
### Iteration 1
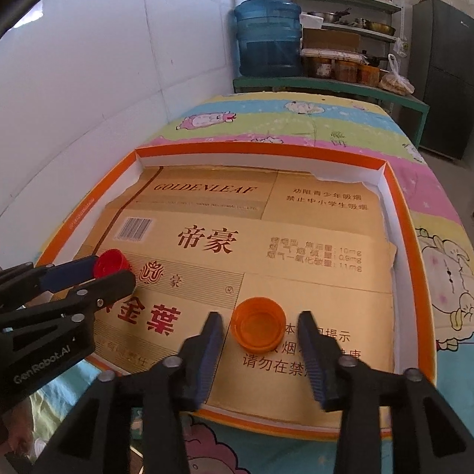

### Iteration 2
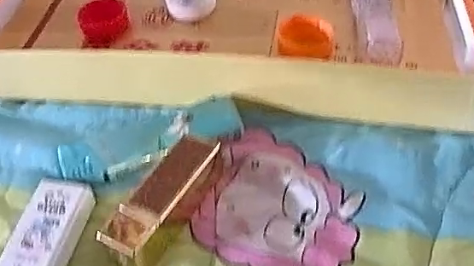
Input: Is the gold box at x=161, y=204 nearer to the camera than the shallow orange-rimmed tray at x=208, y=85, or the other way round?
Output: the gold box
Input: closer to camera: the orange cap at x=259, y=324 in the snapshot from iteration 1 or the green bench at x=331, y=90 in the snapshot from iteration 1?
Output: the orange cap
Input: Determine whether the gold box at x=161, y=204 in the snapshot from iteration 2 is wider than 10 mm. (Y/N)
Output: Y
